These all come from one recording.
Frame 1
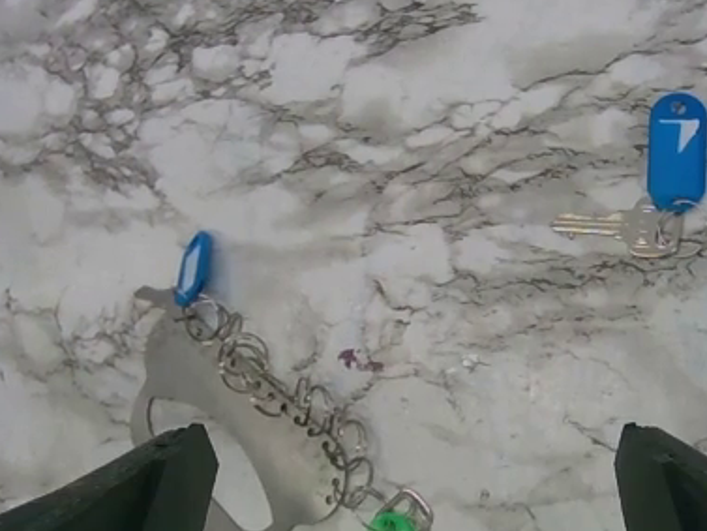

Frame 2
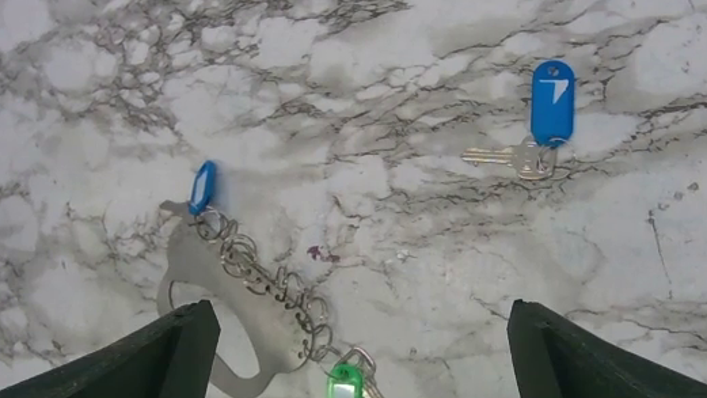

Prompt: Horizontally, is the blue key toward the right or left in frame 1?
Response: Right

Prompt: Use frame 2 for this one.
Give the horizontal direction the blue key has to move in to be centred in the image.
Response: Left

